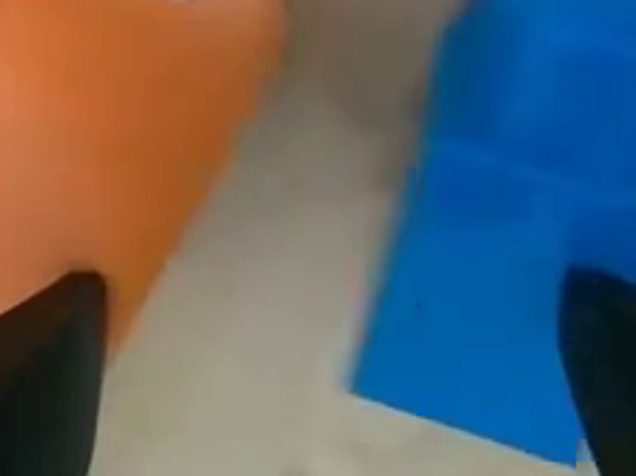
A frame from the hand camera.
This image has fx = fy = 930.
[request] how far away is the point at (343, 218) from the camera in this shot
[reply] 0.185 m
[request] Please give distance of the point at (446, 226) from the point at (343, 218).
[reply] 0.061 m
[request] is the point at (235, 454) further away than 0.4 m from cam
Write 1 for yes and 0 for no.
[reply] 0
